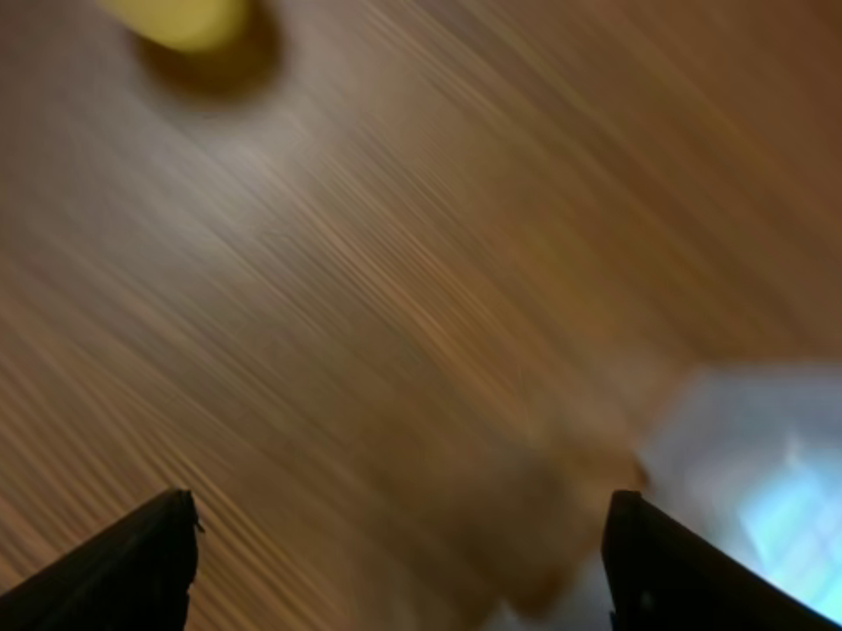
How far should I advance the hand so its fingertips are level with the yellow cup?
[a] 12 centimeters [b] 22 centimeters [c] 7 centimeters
[b]
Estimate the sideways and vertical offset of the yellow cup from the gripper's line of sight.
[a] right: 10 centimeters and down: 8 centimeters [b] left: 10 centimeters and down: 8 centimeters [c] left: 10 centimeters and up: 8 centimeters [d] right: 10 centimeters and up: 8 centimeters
[c]
